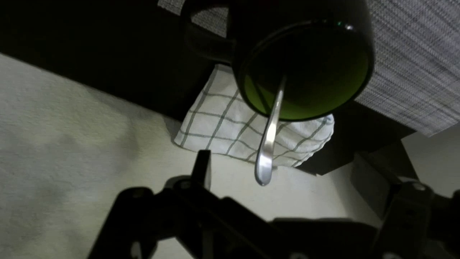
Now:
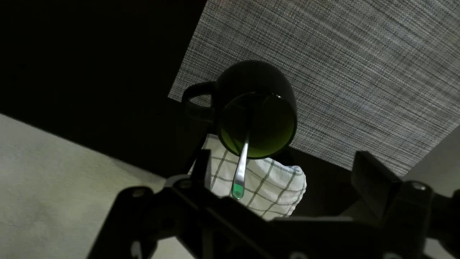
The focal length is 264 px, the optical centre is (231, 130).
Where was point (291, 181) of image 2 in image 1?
[318, 131]
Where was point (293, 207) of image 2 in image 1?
[311, 154]
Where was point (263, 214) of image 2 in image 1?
[273, 159]
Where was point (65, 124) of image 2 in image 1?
[8, 38]
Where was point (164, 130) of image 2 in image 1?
[154, 54]
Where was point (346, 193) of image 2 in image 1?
[374, 140]
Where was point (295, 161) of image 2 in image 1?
hidden
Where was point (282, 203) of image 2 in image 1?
[300, 151]
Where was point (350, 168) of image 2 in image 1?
[390, 115]
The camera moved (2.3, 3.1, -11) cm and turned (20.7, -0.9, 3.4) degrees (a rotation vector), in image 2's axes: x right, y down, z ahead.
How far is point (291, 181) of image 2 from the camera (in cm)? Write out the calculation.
Match in image 1: (318, 131)
Lens distortion: small
Without the rotation = (318, 131) rotated by (-20.7, 0.9, -3.4) degrees = (332, 225)
Shift in y = 225 − 181 = 44 px
Pixels from centre = 225 − 130 = 95 px
Depth = (focal length × move down − pixels from centre × move ahead) / shift = (264 × 3.1 − 95 × (-11)) / 44 = (818.4 − (-1045)) / 44 = 1863.4 / 44 = 42.4 cm
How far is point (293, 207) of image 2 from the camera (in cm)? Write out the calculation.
Match in image 1: (311, 154)
Lens distortion: small
Without the rotation = (311, 154) rotated by (-20.7, 0.9, -3.4) degrees = (329, 253)
Shift in y = 253 − 207 = 46 px
Pixels from centre = 253 − 130 = 123 px
Depth = (focal length × move down − pixels from centre × move ahead) / shift = (264 × 3.1 − 123 × (-11)) / 46 = (818.4 − (-1353)) / 46 = 2171.4 / 46 = 47.2 cm
